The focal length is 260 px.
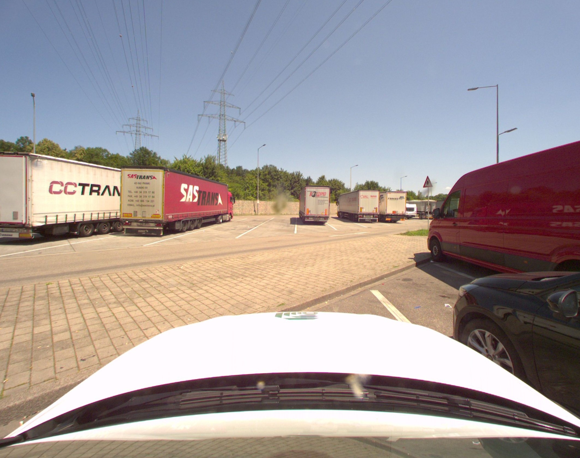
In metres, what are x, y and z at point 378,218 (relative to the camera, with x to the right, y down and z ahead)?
(10.75, -1.25, 31.94)

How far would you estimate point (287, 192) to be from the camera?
189 feet

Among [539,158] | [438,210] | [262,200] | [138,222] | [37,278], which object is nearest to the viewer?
[539,158]

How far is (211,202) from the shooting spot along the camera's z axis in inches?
907

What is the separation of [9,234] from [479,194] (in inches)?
702

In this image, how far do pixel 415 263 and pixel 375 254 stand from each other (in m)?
1.35

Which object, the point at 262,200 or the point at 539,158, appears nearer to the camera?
the point at 539,158

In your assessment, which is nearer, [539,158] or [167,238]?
[539,158]

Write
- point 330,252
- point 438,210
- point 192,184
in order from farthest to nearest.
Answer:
point 192,184 → point 330,252 → point 438,210

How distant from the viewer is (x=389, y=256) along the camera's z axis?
27.2 feet

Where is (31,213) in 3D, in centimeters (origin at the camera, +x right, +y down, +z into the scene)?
(-1134, -69, 1168)

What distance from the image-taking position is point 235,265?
22.7ft

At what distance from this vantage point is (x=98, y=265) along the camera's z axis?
764cm

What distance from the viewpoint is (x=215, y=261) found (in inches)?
289

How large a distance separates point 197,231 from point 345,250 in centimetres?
1308

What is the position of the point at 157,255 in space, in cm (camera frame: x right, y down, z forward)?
(-469, 91, 946)

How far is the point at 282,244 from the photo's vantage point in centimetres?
1207

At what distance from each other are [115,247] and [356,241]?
35.2ft

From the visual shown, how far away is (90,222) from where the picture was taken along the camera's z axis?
588 inches

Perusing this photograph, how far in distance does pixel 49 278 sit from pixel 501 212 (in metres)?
9.85

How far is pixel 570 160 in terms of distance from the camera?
3.80m

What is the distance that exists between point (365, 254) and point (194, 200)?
14.7m
